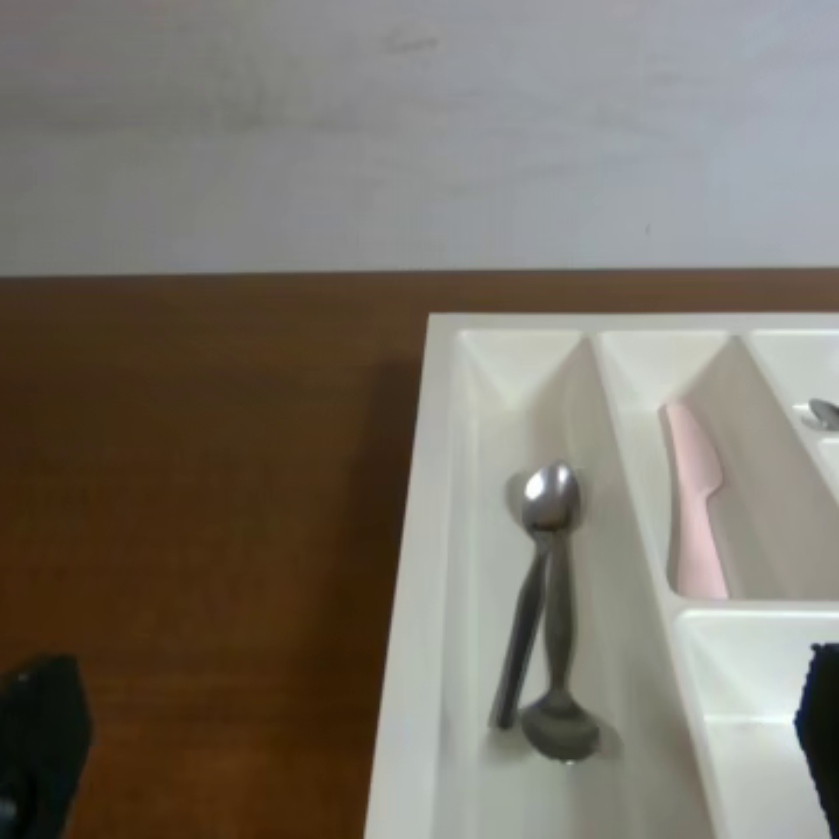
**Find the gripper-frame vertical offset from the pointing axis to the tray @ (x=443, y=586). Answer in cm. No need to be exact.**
down: 10 cm

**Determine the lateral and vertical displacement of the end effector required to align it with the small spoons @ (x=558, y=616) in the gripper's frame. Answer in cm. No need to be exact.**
right: 5 cm; down: 14 cm

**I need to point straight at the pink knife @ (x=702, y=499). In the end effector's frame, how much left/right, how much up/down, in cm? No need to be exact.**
right: 12 cm; down: 12 cm

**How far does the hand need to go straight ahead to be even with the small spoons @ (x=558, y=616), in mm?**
175 mm

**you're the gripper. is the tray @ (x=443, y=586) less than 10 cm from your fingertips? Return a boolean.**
false

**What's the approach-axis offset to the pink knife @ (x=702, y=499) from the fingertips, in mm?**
238 mm

